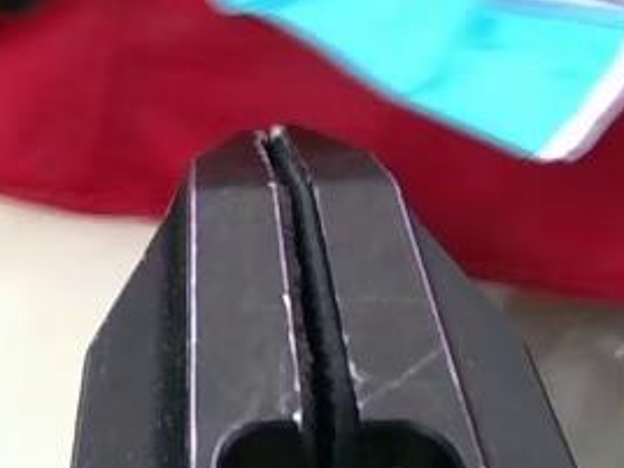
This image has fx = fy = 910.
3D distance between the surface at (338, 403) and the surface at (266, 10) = 5.5 cm
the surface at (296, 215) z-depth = 7.9 cm
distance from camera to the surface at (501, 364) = 6.8 cm
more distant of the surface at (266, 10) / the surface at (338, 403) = the surface at (266, 10)
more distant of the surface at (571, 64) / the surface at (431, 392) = the surface at (571, 64)
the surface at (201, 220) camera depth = 7.3 cm
